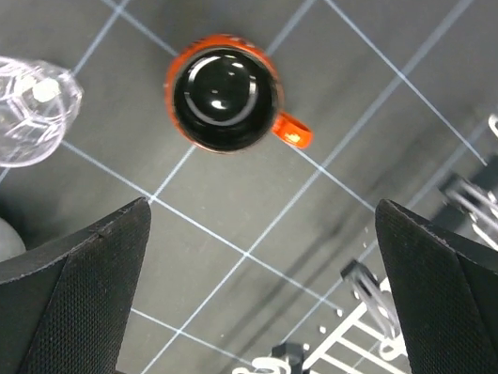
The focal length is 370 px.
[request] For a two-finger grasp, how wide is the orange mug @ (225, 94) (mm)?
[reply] 74 millimetres
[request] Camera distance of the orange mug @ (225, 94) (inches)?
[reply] 11.2 inches
